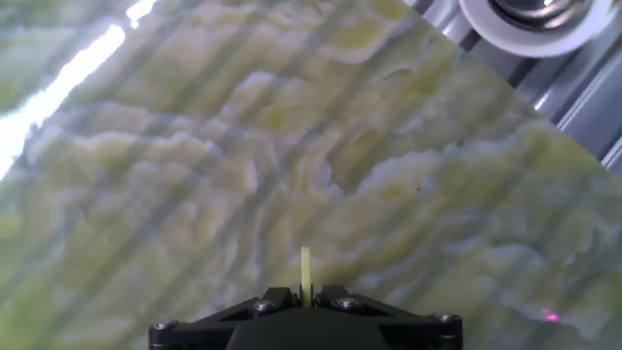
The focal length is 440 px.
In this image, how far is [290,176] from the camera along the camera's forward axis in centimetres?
28.5

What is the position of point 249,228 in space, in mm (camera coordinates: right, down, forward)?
(-42, 37, 283)

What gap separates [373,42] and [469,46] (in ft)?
0.21

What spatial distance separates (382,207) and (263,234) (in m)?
0.08

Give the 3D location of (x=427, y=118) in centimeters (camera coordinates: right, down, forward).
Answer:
(7.4, -3.5, 28.9)

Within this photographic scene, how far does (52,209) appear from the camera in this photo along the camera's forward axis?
280mm

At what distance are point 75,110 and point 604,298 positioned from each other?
0.36 meters

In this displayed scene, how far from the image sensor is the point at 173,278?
27.9cm

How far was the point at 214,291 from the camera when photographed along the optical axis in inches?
11.00

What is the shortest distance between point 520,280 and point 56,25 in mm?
344

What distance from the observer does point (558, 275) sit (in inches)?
11.27

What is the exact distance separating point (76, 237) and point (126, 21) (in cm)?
14.3

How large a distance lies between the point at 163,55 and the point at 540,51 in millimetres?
241

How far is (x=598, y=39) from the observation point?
297mm

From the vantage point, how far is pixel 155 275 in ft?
0.92

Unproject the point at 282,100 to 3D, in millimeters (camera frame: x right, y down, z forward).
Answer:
(-21, -46, 288)

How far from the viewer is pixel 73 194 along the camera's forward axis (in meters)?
0.28

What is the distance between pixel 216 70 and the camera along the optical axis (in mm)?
289
